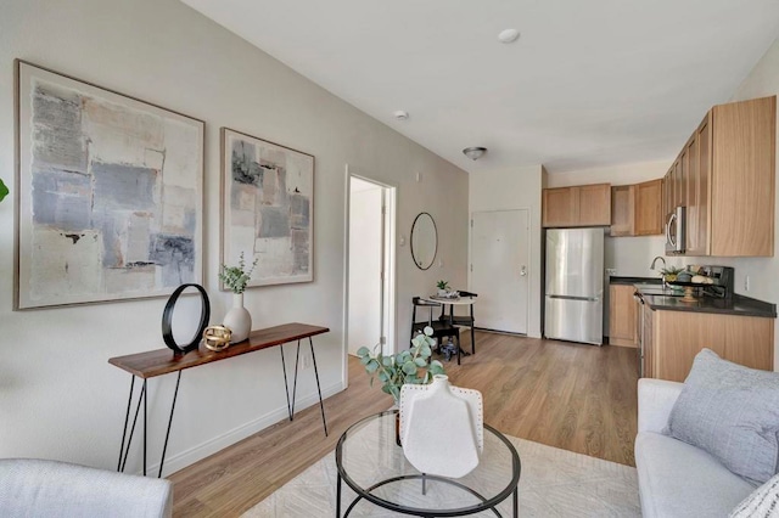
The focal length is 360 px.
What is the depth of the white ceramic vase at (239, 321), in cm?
204.3
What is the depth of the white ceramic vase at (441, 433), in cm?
127.5
